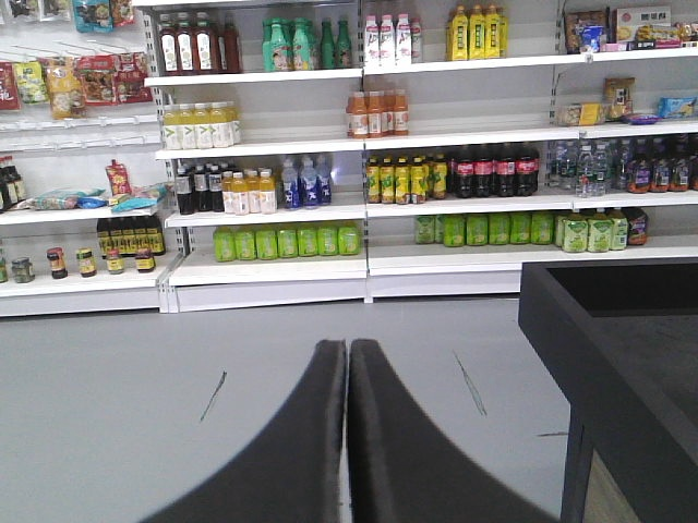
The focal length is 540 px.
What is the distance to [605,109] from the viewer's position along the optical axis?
7.916 ft

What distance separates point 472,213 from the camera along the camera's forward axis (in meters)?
2.506

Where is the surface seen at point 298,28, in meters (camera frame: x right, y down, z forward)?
(-0.188, -0.860, 2.157)

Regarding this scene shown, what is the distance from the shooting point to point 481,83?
8.059ft

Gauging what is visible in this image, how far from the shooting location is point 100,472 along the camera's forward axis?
146.7 centimetres

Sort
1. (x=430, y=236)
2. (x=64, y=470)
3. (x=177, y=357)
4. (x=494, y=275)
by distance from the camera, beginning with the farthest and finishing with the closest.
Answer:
(x=430, y=236), (x=494, y=275), (x=177, y=357), (x=64, y=470)

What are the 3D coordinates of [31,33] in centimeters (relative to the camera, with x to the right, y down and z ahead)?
(-138.9, -93.7, 241.0)

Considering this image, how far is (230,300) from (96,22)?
4.411 ft

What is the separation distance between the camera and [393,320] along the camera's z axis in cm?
222.9

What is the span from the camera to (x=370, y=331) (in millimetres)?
2156

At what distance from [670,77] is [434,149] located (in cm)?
110.1

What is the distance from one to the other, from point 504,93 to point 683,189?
86.4 cm

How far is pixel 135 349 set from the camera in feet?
6.927

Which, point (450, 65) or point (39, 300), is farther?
point (39, 300)

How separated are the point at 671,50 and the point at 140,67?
2.210 m

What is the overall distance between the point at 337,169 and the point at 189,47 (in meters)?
0.850

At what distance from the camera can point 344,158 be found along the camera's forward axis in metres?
2.594

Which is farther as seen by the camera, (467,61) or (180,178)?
(180,178)

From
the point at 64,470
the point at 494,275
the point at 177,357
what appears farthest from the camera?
the point at 494,275

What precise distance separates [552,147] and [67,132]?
7.381 feet

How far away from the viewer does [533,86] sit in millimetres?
2465

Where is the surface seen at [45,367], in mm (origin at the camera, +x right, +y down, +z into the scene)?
(-1107, 456, 2015)

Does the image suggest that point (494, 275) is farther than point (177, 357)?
Yes
